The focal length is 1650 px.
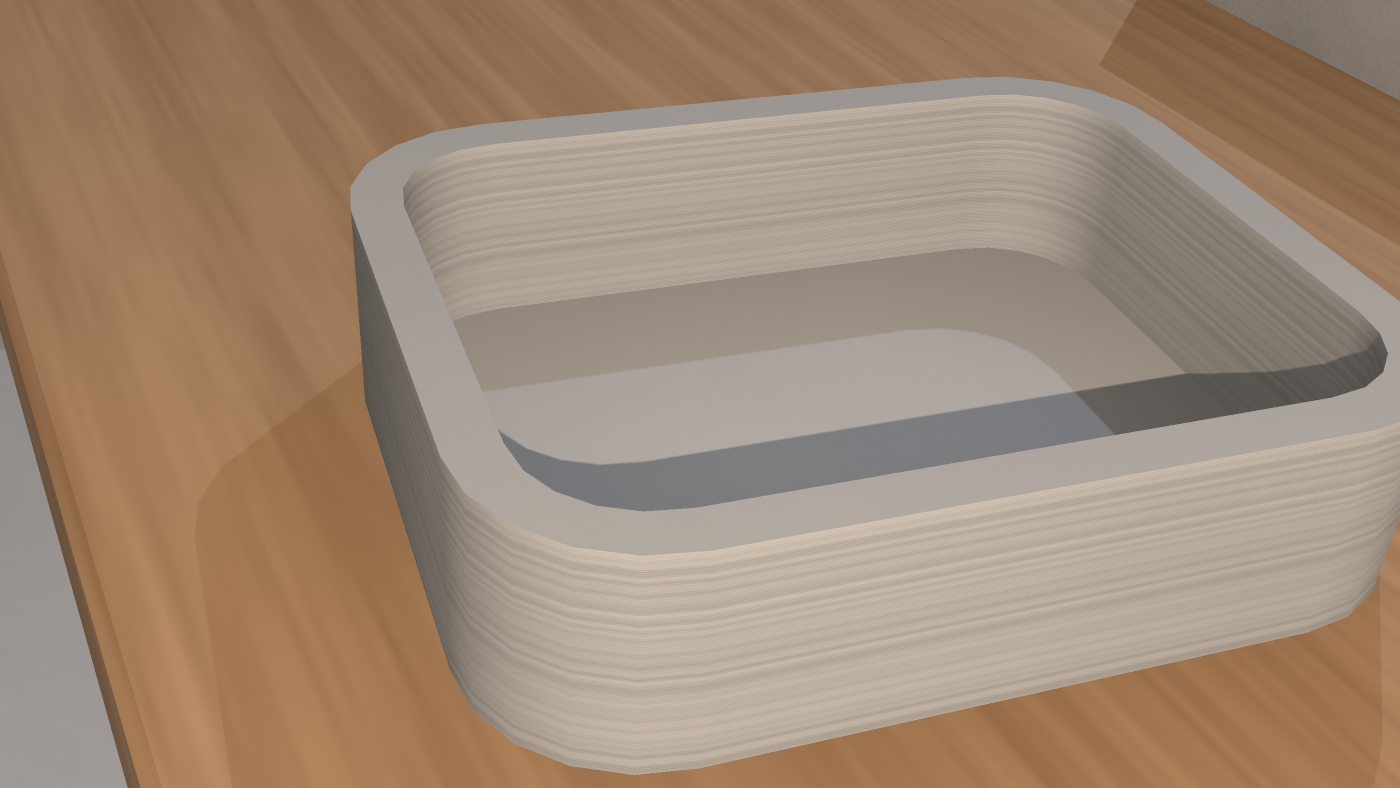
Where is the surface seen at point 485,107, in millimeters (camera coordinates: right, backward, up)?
(-42, -326, 57)

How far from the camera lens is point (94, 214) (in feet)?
0.925

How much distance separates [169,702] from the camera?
187 mm

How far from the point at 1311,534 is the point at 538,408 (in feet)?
0.341

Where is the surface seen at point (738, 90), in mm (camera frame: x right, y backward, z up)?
(8, -340, 62)

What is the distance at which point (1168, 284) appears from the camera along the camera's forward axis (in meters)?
0.252

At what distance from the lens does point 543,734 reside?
182mm

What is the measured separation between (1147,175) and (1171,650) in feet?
0.277

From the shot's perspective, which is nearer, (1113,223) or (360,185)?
(360,185)

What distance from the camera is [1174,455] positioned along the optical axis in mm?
184

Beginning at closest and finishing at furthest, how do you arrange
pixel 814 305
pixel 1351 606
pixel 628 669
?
pixel 628 669, pixel 1351 606, pixel 814 305

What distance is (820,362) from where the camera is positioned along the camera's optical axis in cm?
24.9

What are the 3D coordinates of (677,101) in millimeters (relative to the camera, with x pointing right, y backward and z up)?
(-5, -333, 59)

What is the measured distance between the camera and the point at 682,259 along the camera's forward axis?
0.864 ft

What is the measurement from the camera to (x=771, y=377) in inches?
9.62

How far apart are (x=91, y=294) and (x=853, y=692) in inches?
5.68

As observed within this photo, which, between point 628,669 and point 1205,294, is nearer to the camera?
point 628,669

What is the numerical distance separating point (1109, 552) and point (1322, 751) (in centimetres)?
3.5

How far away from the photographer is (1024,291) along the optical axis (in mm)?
270

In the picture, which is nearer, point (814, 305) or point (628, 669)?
point (628, 669)

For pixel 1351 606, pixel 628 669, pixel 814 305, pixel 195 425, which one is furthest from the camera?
pixel 814 305

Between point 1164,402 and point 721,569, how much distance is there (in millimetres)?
103

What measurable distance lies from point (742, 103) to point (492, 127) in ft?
0.130
